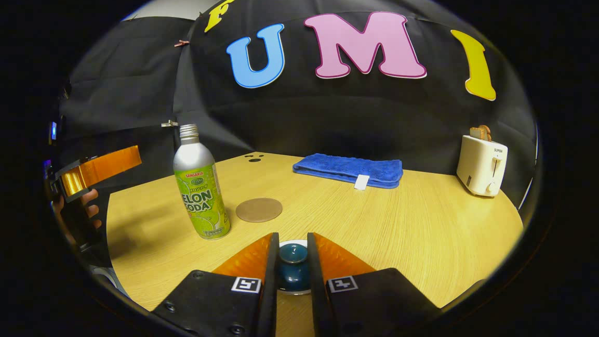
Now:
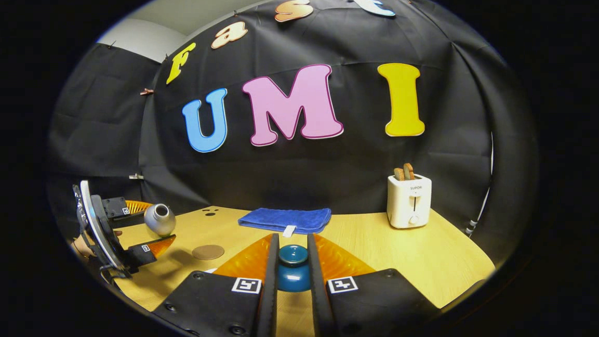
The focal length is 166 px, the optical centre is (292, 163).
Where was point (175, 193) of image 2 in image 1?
[213, 138]
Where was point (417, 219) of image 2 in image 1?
[493, 187]
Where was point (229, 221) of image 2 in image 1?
[280, 168]
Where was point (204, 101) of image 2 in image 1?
[254, 37]
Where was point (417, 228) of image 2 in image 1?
[489, 198]
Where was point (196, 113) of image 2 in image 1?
[244, 50]
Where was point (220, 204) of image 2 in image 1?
[266, 150]
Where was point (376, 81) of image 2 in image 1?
[451, 41]
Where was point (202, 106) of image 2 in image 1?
[252, 42]
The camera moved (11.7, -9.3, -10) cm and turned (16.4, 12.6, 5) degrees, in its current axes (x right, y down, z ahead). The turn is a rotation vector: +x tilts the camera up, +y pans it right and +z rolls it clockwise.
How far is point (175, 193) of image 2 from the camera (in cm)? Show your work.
Same point in image 1: (213, 138)
Lens distortion: too large to triangulate
Depth ≈ 89.6 cm
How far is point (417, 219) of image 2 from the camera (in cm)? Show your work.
Same point in image 1: (493, 187)
Lens distortion: too large to triangulate
Depth ≈ 35.4 cm
